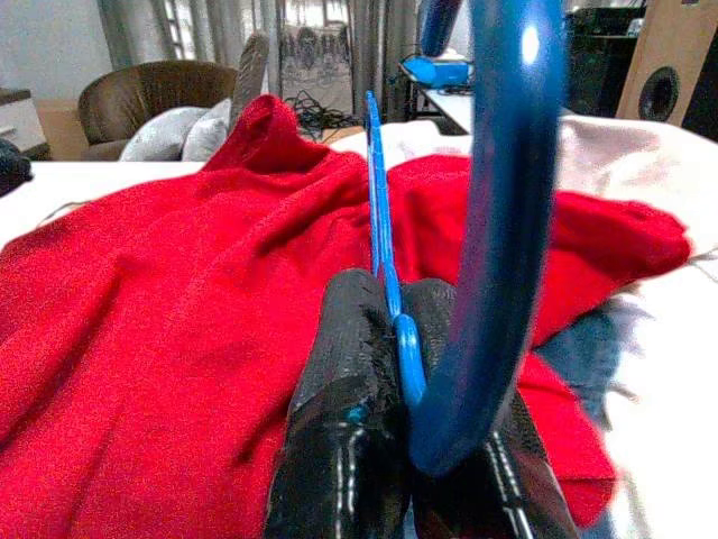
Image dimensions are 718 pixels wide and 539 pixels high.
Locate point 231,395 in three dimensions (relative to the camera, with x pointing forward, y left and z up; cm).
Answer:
(14.9, 4.1, -4.2)

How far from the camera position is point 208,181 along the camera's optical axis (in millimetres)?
320

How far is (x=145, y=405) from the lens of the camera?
0.150 metres

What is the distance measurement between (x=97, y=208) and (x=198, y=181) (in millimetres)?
68

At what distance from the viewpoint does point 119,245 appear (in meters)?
0.256

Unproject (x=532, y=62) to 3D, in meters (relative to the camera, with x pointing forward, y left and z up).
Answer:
(0.041, -0.016, 0.019)

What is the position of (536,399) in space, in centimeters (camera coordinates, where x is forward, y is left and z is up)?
(16.4, -6.5, -4.7)

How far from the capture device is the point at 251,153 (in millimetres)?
336

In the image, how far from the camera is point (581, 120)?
1.079ft

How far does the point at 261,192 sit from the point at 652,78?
0.885 m

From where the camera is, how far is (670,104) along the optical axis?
2.689ft

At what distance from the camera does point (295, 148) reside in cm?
33.4

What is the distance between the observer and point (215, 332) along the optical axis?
16.5 centimetres

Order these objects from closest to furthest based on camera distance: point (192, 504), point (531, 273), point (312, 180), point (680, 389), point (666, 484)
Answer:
point (531, 273), point (192, 504), point (666, 484), point (680, 389), point (312, 180)

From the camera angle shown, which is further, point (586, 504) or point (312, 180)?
point (312, 180)

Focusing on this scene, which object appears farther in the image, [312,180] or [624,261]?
[312,180]

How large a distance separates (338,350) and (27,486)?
139mm

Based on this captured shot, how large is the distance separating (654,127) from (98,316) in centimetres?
35.6

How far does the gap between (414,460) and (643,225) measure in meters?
0.209

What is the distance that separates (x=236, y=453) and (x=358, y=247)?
0.104m

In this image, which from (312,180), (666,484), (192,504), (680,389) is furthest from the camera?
(312,180)

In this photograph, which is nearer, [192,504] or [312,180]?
[192,504]

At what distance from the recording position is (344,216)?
234 millimetres
